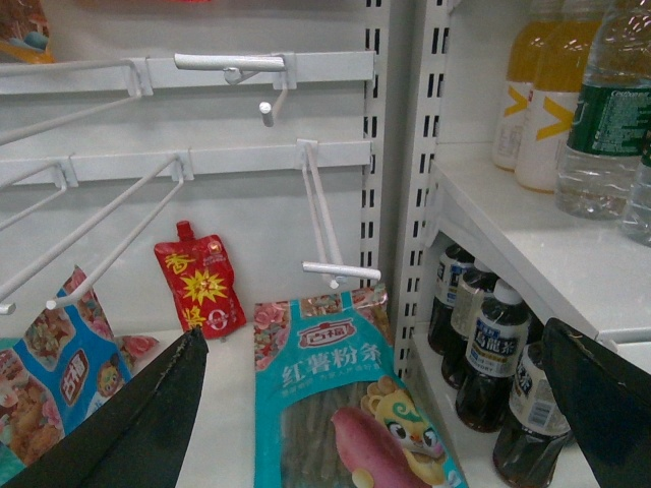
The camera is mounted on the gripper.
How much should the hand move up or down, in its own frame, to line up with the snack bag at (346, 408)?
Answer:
down 28.7 centimetres
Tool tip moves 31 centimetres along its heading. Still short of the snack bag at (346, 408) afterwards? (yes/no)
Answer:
no
